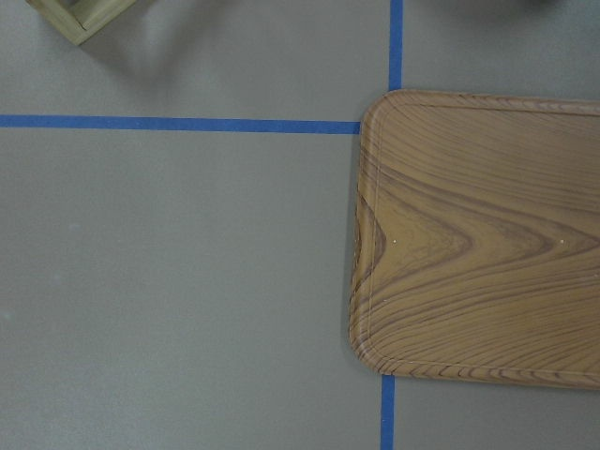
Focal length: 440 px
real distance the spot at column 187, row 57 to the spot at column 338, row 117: 128 millimetres
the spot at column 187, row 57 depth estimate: 344 millimetres
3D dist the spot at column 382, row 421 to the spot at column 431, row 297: 101 millimetres
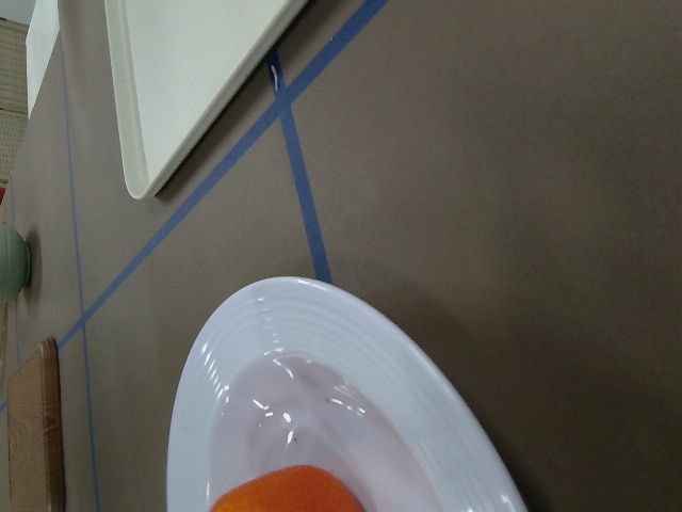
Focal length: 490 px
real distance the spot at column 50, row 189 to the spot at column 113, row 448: 389 millimetres
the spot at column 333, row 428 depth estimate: 201 millimetres
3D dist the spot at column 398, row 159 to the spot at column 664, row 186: 95 millimetres
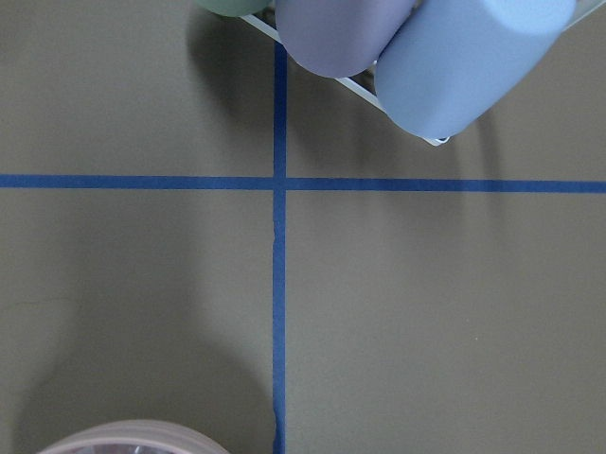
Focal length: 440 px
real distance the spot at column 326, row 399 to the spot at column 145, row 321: 157 millimetres
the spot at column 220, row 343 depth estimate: 348 millimetres
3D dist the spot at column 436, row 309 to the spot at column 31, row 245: 325 millimetres
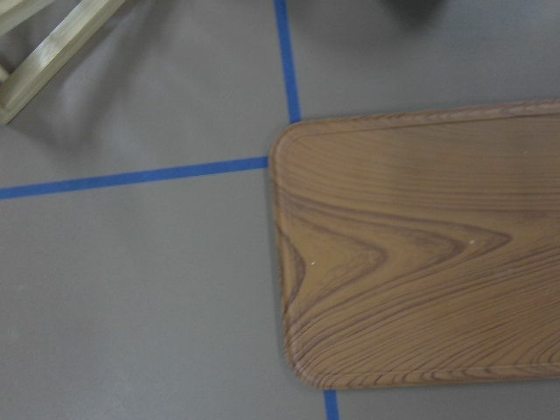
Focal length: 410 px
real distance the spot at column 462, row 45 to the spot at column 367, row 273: 204 millimetres
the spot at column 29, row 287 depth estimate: 346 millimetres
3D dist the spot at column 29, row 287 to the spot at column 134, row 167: 136 millimetres
